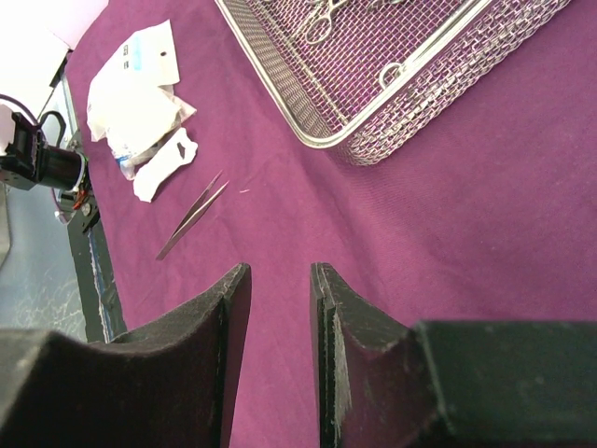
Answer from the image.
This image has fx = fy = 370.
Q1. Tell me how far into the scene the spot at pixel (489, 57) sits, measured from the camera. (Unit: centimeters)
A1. Looks like 22.4 centimeters.

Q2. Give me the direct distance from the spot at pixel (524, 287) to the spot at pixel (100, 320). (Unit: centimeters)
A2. It's about 48.5 centimeters.

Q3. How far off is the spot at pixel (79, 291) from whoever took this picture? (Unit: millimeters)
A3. Roughly 532 millimeters.

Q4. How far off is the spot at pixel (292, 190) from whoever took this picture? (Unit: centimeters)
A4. Close to 31.9 centimeters.

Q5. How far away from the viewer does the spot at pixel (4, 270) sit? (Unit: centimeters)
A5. 75.9 centimeters.

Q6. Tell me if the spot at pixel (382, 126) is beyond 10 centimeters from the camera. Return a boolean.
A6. True

